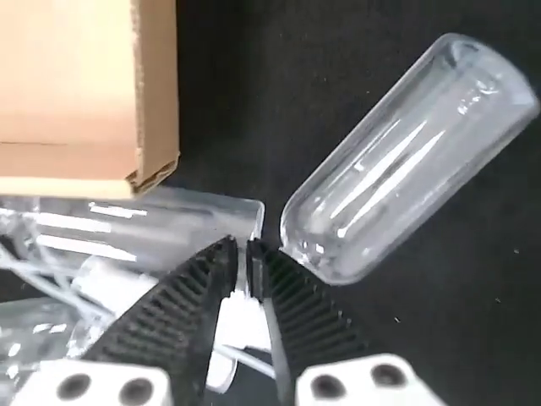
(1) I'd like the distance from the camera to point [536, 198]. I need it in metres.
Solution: 0.166 metres
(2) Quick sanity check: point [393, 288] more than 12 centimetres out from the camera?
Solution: yes
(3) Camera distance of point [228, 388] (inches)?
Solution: 7.9 inches
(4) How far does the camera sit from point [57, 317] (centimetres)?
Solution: 18.9 centimetres
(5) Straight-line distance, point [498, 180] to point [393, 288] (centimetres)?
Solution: 6.6 centimetres
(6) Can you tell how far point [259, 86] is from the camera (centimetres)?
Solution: 15.9 centimetres
